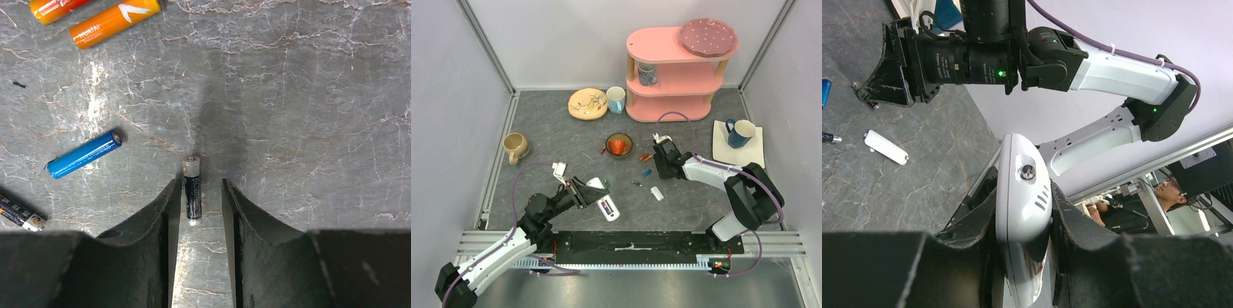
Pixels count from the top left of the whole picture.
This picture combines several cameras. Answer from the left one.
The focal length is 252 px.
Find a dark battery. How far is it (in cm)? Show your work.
Pixel: (192, 189)
Opposite edges: (191, 156), (193, 222)
Span in pixels = √((193 - 191)² + (222 - 156)²) = 66 px
True span ≈ 4.1 cm
Distance from the camera = focal length · true span / span in pixels = 252 · 4.1 / 66 = 15.7 cm
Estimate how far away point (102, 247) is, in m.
0.040
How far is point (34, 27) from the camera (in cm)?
12.0
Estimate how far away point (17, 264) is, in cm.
3.2
